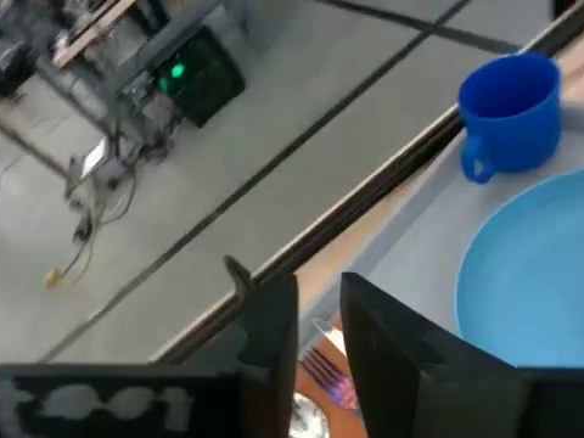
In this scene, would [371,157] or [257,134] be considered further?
[257,134]

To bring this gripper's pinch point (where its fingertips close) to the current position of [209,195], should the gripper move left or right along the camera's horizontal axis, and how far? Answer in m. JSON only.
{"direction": "left", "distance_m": 0.498}

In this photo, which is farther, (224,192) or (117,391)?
(224,192)

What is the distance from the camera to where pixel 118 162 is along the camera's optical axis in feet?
9.859

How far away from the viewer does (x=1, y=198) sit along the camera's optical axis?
3550 millimetres

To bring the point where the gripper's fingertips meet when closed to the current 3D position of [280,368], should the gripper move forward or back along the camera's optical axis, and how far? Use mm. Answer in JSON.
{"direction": "back", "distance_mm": 49}

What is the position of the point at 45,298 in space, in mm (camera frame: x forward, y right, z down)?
(2603, -1661, 537)

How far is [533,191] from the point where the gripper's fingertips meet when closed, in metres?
0.344

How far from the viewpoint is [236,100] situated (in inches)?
113.05

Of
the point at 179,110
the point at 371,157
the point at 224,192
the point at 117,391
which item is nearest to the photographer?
the point at 117,391

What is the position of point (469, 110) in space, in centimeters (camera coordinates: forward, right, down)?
(40.6, 18.2, -11.2)

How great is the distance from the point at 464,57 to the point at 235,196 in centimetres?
135.0

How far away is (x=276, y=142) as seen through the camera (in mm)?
2290

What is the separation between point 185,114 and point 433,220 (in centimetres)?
268.0

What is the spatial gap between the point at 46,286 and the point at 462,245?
2.949 metres

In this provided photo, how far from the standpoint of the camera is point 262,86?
9.117ft

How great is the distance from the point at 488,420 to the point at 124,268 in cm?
255.7

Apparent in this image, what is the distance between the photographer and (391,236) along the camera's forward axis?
45.0 cm

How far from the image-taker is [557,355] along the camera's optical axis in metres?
0.311

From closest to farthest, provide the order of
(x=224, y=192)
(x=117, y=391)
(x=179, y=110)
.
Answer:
(x=117, y=391) < (x=224, y=192) < (x=179, y=110)

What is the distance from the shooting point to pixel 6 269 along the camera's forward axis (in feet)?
10.009

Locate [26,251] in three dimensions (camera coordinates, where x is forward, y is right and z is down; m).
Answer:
(3.149, -2.168, 0.263)

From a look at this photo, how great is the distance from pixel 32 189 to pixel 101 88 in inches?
62.45

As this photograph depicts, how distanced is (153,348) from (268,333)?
6.575ft

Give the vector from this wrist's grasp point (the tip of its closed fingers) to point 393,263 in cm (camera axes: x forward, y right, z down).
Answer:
(32.5, 10.3, 2.9)

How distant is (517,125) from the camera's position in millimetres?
374

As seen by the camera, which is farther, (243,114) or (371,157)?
(243,114)
